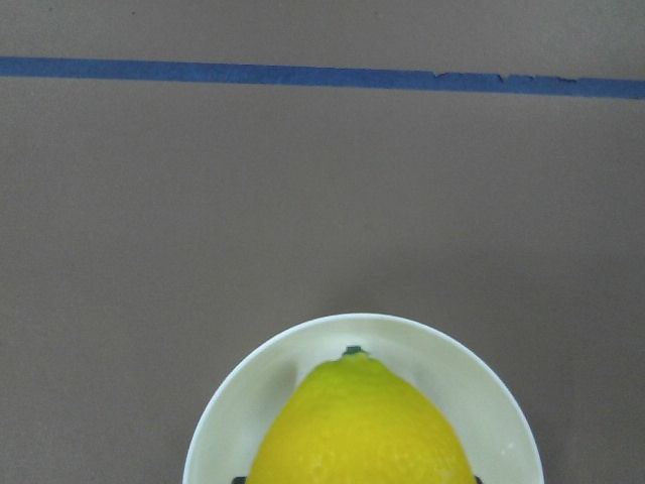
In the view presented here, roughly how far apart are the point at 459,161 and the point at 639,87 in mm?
97

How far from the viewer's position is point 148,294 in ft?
0.687

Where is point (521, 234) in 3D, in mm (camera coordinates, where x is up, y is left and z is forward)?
(5, -91, 215)

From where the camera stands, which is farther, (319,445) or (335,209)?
(335,209)

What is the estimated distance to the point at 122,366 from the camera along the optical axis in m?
0.205

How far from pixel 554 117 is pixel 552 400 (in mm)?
131

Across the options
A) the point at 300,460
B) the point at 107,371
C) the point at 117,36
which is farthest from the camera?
the point at 117,36

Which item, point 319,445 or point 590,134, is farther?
point 590,134

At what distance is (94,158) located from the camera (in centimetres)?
21.7

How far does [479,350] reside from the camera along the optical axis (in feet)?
0.682

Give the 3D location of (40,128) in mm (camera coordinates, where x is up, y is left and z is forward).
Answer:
(54, 132, 219)

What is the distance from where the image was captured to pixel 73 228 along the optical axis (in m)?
0.213

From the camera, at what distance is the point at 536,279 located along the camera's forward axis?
21.2cm

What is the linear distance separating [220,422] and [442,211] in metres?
0.131

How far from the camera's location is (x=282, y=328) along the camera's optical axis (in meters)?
0.208

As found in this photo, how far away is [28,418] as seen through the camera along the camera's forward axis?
0.202 m

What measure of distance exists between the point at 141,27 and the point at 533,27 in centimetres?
19.0

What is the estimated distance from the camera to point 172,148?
0.716ft

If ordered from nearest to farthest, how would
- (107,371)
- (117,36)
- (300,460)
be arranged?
(300,460), (107,371), (117,36)

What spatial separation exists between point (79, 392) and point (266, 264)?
0.098 metres

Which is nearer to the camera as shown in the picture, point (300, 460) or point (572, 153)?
point (300, 460)

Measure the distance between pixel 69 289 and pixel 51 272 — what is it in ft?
0.037

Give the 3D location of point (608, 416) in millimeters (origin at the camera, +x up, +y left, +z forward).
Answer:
(-75, -125, 204)
